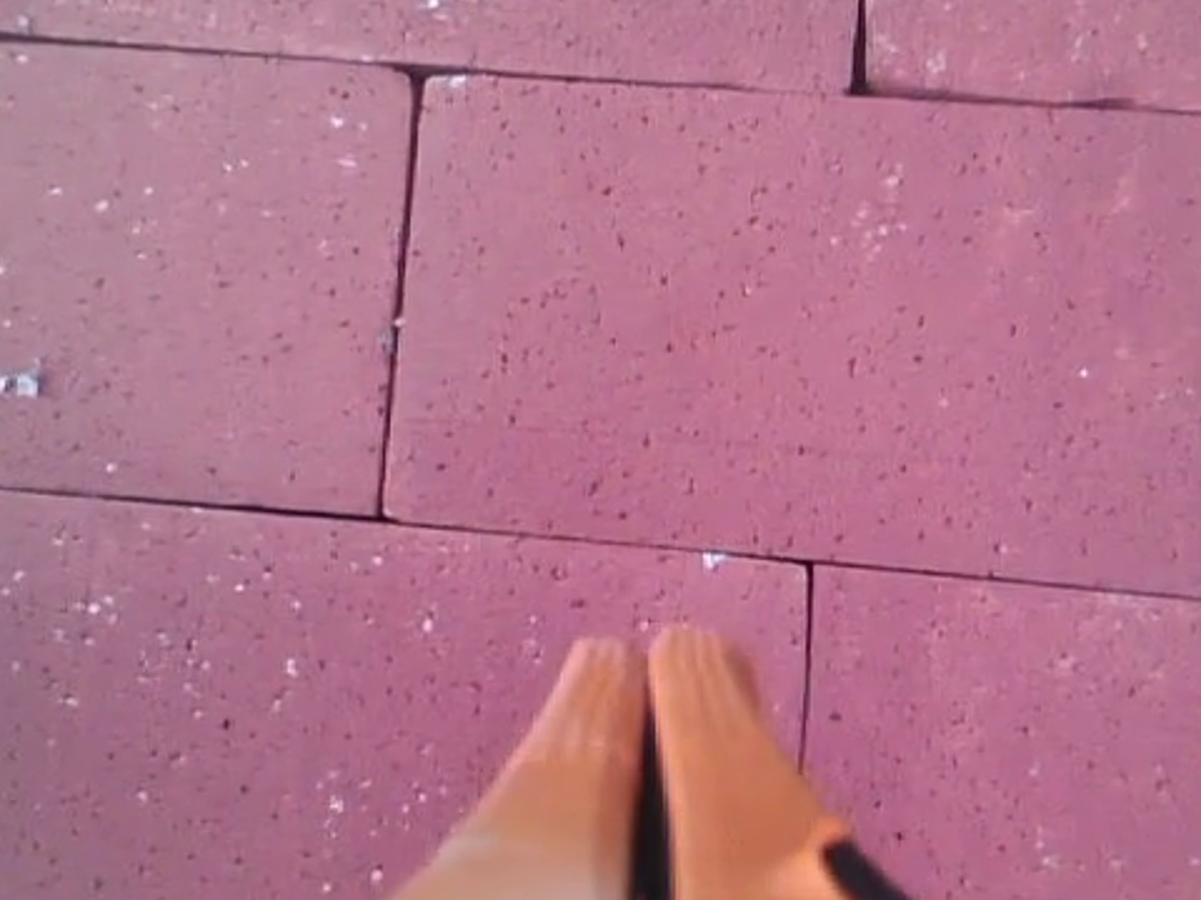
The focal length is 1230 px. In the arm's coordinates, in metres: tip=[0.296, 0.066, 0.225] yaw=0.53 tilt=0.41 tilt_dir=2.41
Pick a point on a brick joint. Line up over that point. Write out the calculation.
Brick joint: pixel (806, 631)
Where the gripper would land: (743, 553)
Gap right in the image ≈ 0.017 m
Gap up in the image ≈ -0.019 m
Image right, in the arm's axes = (cos(yaw), sin(yaw)) = (cos(0.53), sin(0.53)) = (0.863, 0.506)
Image up, in the arm's axes = (-sin(yaw), cos(yaw)) = (-0.506, 0.863)
Move = gap right * image right + gap up * image up = 0.017 * (0.863, 0.506) + (-0.019) * (-0.506, 0.863) = (0.024, -0.008) m
Goal = tip + move = (0.296, 0.066) + (0.024, -0.008) = (0.320, 0.058) m
Length of the move = sqrt(0.024^2 + (-0.008)^2) = 0.025 m
Already lined up (within 0.02 m)? 0.025 >= 0.02, so no
